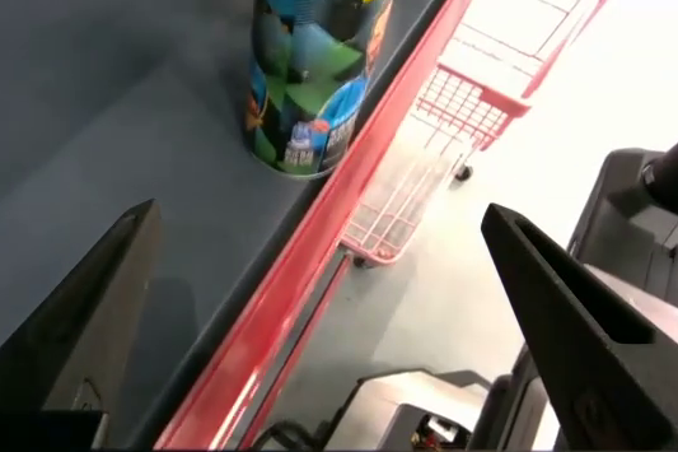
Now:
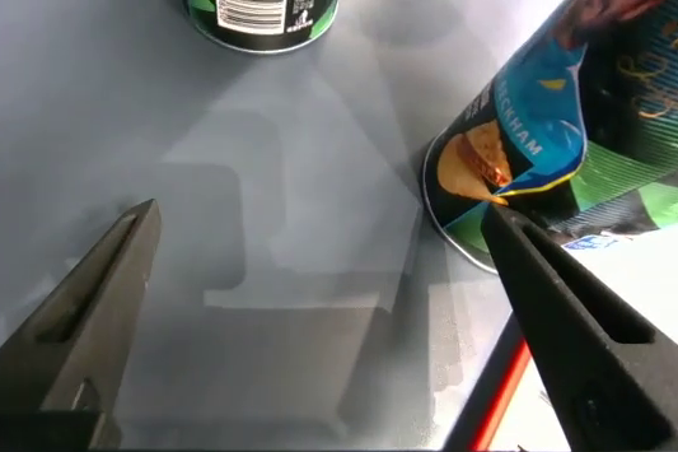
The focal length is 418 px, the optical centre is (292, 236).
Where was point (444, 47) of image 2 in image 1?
hidden
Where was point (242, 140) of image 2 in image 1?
[148, 113]
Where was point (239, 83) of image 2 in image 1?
[147, 85]
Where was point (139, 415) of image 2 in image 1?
[87, 244]
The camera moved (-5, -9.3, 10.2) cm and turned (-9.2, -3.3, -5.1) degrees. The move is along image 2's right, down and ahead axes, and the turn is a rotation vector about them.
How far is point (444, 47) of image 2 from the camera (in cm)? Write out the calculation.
In image 1: hidden, so can't triangulate
Estimated depth ≈ 17.2 cm
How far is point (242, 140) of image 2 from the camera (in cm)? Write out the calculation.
In image 1: (148, 113)
Lens distortion: small
With the camera's turn undone = (148, 113) rotated by (9.2, 3.3, 5.1) degrees = (181, 27)
Disparity in y = 27 − 140 = -113 px
Pixels from centre = 27 − 236 = -209 px
Depth = (focal length × move down − pixels from centre × move ahead) ÷ disparity = (418 × (-9.3) − (-209) × 10.2) ÷ (-113) = (-3887.4 − (-2131.8)) ÷ (-113) = -1755.6 ÷ (-113) = 15.5 cm
